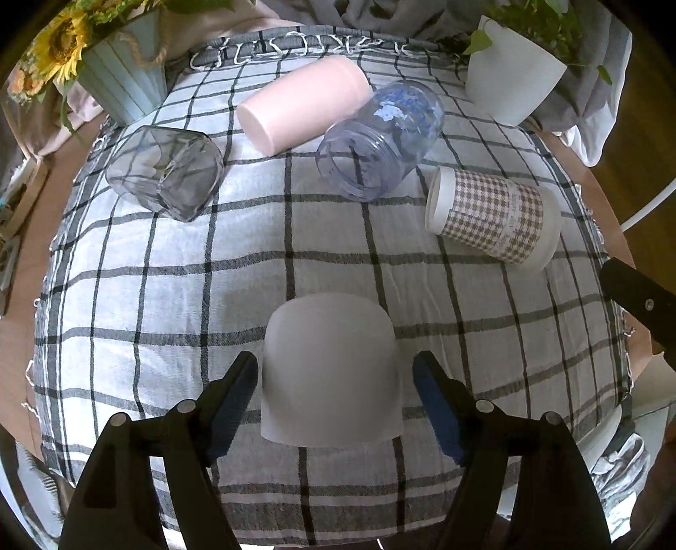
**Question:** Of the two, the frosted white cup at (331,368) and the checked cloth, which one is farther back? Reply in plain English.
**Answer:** The checked cloth is farther.

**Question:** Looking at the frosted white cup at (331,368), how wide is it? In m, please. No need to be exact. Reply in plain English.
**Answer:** I'd put it at 0.06 meters.

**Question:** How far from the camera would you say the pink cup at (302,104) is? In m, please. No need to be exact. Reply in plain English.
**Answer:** Maybe 0.17 meters.

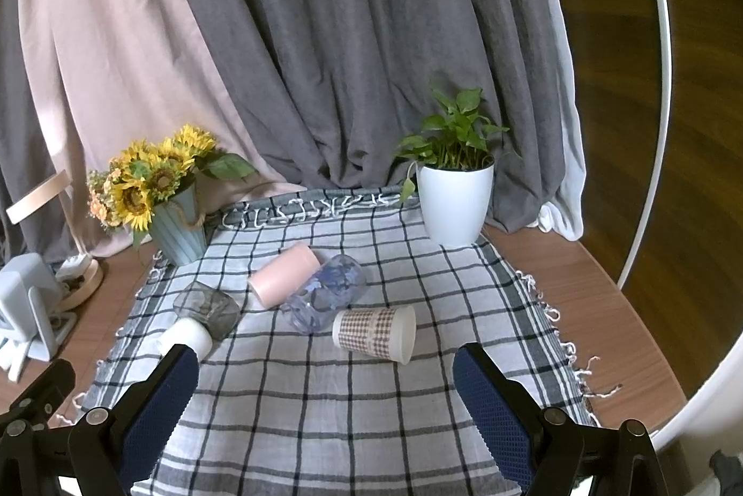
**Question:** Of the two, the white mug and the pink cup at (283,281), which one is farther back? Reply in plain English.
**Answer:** The pink cup is farther.

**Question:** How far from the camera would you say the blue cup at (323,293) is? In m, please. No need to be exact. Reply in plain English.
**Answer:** Maybe 0.44 meters.

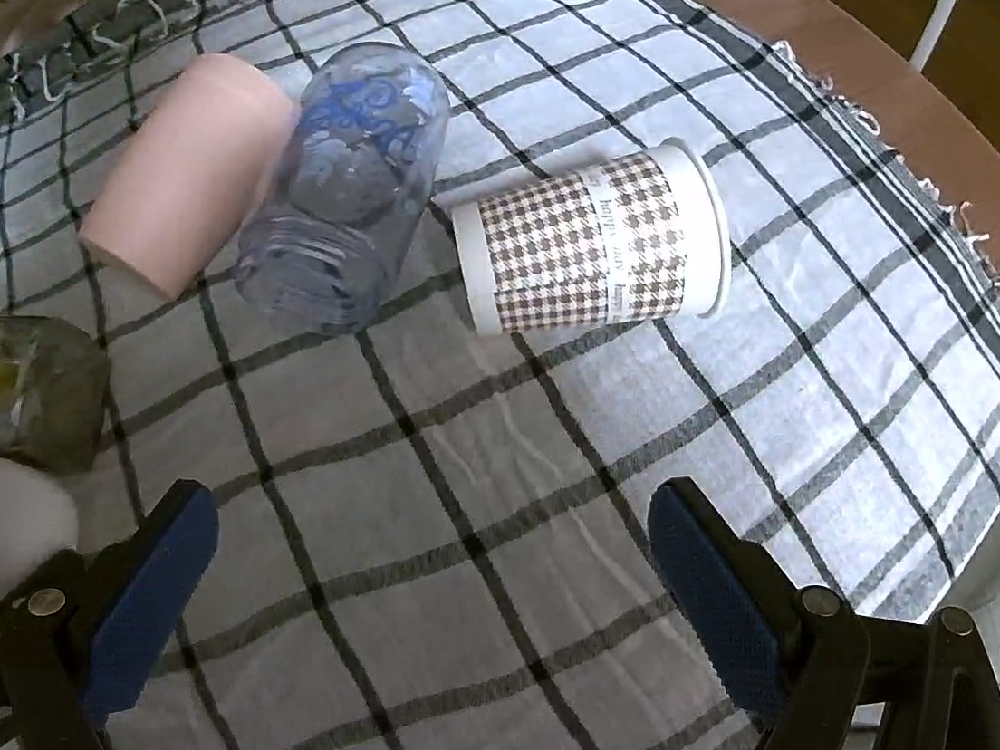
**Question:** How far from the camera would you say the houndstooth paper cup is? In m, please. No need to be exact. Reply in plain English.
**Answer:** Maybe 0.18 meters.

